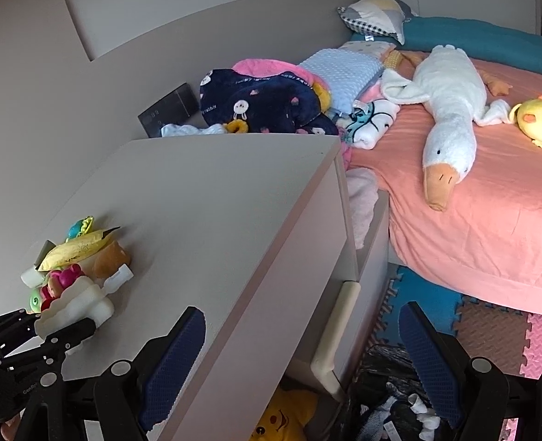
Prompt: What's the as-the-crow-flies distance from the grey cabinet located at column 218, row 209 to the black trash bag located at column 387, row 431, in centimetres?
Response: About 75.0 cm.

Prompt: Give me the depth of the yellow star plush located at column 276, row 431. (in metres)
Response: Approximately 0.636 m.

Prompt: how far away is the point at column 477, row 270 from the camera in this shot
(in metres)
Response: 0.658 m from the camera.

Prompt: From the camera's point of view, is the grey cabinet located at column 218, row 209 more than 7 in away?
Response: Yes

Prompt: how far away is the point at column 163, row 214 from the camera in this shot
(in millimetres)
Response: The depth is 324 mm.

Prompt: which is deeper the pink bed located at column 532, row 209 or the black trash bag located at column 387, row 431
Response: The black trash bag is further away.

